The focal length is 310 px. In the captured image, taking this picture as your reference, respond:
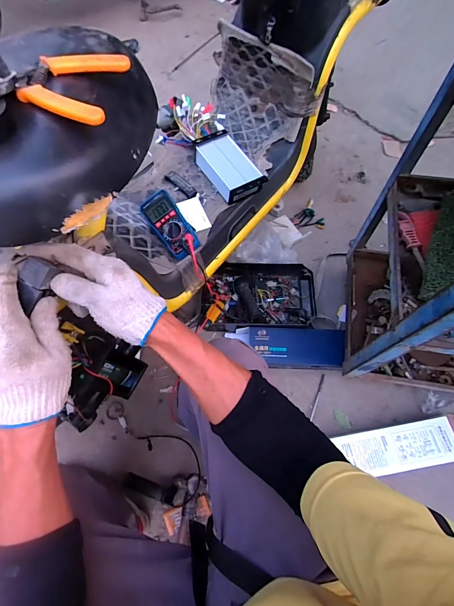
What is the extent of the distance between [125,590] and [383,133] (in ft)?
4.906

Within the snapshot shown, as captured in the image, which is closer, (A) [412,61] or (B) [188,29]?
(A) [412,61]

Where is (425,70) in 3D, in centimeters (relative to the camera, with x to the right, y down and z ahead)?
(73.1, -85.4, 113.0)

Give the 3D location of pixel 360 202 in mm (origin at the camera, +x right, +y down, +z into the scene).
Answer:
(485, -364, 1113)

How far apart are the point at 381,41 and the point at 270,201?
37.67 inches

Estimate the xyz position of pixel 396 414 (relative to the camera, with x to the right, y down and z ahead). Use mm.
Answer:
(488, 321, 884)

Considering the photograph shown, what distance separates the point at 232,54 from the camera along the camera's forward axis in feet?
2.338

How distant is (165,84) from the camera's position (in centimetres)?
135.9

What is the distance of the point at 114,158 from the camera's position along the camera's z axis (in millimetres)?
340

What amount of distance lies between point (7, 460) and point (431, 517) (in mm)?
406

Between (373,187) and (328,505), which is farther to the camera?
(373,187)

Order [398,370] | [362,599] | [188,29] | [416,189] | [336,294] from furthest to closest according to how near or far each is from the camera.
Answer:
[188,29], [336,294], [398,370], [416,189], [362,599]

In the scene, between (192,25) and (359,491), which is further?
(192,25)

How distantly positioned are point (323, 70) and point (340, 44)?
0.173ft

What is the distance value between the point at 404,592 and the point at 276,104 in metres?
0.856

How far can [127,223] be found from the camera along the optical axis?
2.157ft

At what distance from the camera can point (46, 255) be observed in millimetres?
341

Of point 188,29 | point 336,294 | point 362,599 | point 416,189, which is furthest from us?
point 188,29

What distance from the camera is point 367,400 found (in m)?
0.890

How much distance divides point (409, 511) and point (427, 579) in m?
0.052

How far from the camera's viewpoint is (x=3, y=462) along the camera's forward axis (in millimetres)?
319

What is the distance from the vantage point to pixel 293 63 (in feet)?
2.140

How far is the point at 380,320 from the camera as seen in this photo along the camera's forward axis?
0.878 metres
